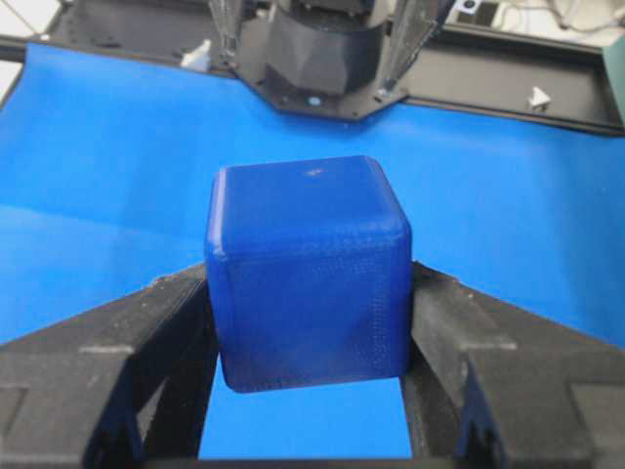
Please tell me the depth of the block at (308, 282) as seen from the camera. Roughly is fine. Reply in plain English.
I'd estimate 5 inches.

